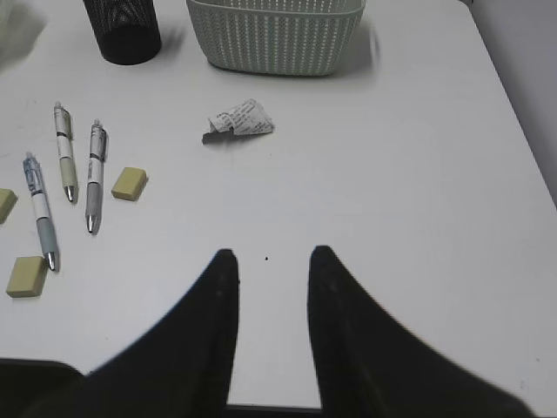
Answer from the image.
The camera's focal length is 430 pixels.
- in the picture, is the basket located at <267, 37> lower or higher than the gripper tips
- The basket located at <267, 37> is higher in the picture.
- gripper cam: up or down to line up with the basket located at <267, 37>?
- Up.
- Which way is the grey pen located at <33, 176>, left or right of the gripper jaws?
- Left for the grey pen located at <33, 176>.
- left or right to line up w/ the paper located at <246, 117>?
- Looks like left.
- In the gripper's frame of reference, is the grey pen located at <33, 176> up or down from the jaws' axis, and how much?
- Shift 8.0 centimeters down.
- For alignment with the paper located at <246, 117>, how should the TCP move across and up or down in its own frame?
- It's 2.4 centimeters left and 3.8 centimeters down.
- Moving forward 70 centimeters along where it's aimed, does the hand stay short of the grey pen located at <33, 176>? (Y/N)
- N
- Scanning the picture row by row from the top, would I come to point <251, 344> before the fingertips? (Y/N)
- N.
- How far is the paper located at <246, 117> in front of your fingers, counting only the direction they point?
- That'd be 33.3 centimeters.
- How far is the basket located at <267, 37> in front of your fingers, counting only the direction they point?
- That'd be 38.7 centimeters.
